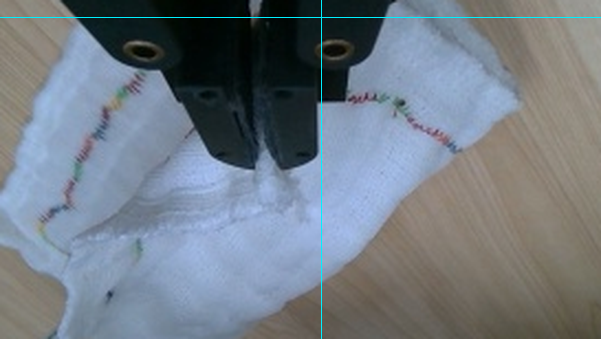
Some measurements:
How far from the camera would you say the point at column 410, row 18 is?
Around 160 millimetres.
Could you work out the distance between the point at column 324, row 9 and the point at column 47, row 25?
It comes to 178 millimetres.
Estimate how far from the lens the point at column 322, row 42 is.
Roughly 69 millimetres.
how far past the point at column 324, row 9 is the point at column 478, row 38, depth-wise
102 millimetres, approximately.
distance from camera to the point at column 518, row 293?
It's about 227 millimetres away.
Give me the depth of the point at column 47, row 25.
That's 198 millimetres.
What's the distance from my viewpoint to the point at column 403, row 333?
Around 259 millimetres.
